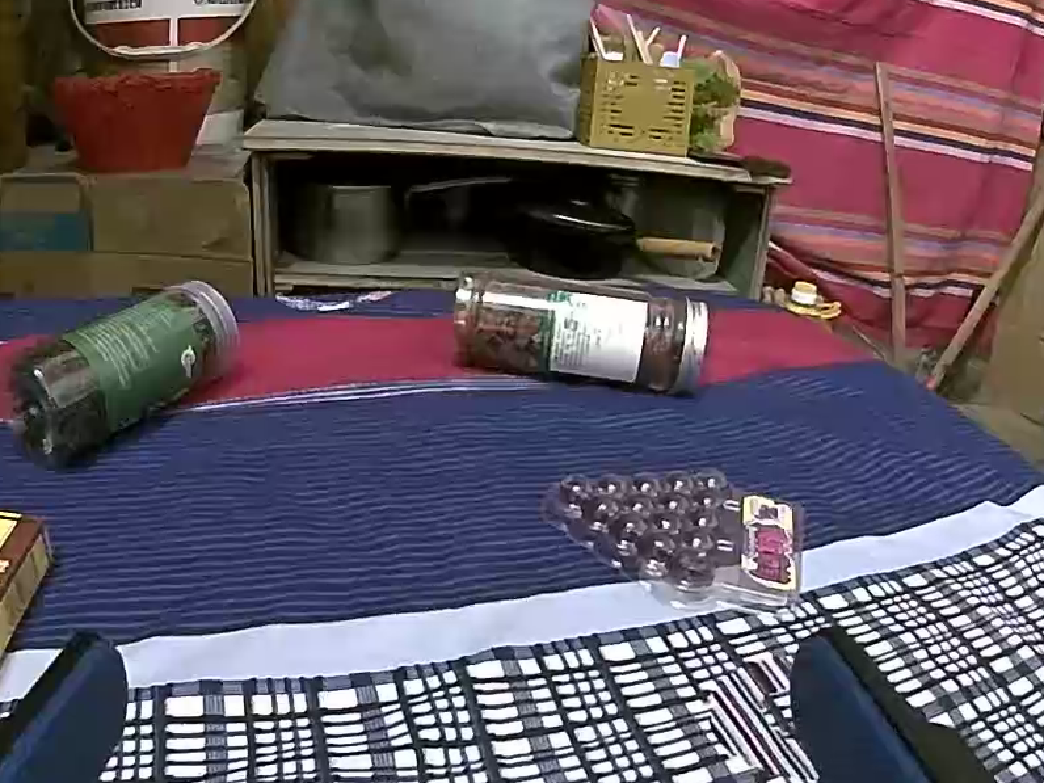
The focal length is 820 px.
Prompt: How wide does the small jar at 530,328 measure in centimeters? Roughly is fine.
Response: Approx. 5 cm

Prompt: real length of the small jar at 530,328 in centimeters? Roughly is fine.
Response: Approx. 15 cm

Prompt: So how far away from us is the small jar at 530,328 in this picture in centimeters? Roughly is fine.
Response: Approx. 47 cm

